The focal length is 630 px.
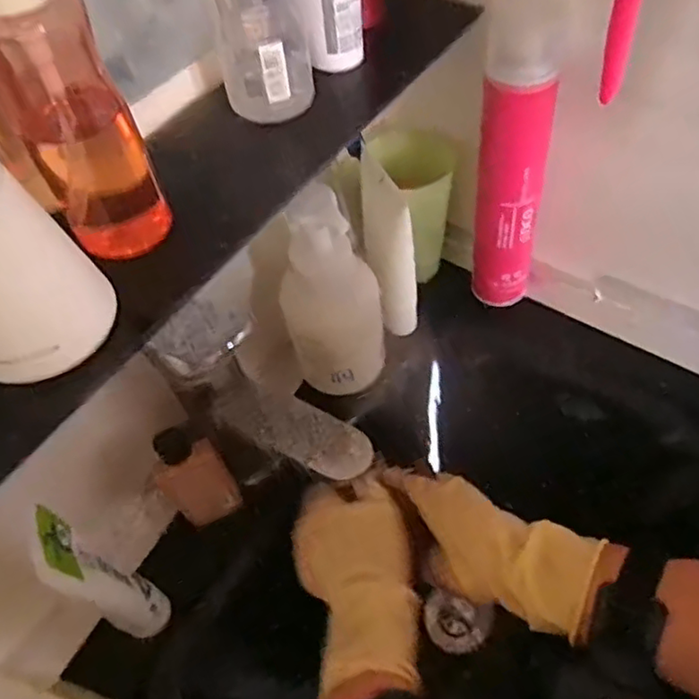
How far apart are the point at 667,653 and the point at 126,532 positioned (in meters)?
0.375

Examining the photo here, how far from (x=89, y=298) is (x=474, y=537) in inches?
10.45

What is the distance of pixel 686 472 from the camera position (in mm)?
515

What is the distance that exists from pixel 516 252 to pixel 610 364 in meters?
0.131

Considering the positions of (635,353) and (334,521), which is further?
(635,353)

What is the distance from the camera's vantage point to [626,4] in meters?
0.304

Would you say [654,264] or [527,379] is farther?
[527,379]

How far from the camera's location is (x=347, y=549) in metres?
0.404

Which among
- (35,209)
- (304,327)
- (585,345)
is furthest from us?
(585,345)

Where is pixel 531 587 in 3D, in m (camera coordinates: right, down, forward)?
(0.108, 0.142, 0.363)

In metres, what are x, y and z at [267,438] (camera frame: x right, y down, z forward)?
(-0.052, 0.057, 0.407)

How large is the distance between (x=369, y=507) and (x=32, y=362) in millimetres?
235

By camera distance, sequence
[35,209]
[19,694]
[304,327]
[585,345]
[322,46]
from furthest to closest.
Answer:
[585,345], [304,327], [322,46], [19,694], [35,209]

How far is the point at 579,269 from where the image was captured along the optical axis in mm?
560

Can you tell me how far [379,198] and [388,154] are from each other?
112mm

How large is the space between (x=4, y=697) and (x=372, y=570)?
19.8 centimetres

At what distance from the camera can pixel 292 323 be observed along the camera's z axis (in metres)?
0.493

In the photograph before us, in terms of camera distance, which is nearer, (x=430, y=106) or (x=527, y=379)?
(x=430, y=106)

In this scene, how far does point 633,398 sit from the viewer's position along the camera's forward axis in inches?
21.09

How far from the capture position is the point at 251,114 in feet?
1.213

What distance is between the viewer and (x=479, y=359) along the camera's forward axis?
0.588 m

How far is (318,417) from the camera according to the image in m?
0.408

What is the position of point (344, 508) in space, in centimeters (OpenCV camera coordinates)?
(-0.3, 10.9, 42.5)
